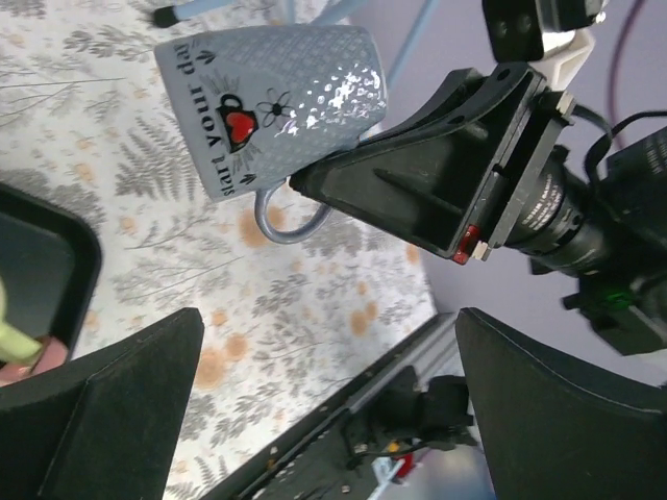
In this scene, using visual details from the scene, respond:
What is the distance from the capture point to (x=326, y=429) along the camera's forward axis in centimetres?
56.1

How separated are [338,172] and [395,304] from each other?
559 mm

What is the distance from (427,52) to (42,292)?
0.722 meters

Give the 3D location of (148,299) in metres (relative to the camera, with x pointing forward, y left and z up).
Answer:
(0.425, 0.175, -0.047)

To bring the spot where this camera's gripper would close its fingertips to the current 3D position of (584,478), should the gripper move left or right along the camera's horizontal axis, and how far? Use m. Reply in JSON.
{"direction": "right", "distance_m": 0.042}

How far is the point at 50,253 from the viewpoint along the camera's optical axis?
0.368 m

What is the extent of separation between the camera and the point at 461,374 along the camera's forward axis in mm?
868

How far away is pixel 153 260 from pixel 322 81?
1.047ft

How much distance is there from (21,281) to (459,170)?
0.337 m

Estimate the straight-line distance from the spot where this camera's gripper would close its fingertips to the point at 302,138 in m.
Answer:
0.076

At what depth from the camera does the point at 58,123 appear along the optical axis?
15.58 inches

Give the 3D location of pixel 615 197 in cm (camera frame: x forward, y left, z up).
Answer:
(24.6, -15.7, 2.9)

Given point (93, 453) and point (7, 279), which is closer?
point (93, 453)

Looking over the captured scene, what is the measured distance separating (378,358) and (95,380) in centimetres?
62.3

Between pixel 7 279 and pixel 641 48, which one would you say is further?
pixel 641 48

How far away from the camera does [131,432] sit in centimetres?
9.6

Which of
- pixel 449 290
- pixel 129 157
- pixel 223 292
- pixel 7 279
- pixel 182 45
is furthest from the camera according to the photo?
pixel 449 290

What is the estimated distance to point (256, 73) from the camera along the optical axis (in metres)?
0.169

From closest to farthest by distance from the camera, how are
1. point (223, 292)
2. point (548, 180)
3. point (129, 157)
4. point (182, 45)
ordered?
point (182, 45), point (548, 180), point (129, 157), point (223, 292)

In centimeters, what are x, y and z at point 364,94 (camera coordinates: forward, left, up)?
(18.9, -1.3, 6.5)

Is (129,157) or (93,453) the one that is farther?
(129,157)

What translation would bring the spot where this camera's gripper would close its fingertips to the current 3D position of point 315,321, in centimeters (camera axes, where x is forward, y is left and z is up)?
(44.1, 2.3, -7.4)

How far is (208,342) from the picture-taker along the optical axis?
0.464 metres

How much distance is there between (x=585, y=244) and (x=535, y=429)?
20.8cm

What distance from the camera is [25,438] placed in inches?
2.50

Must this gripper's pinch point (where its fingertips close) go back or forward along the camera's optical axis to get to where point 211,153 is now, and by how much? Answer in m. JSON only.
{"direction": "forward", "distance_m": 0.022}

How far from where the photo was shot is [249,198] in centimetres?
54.7
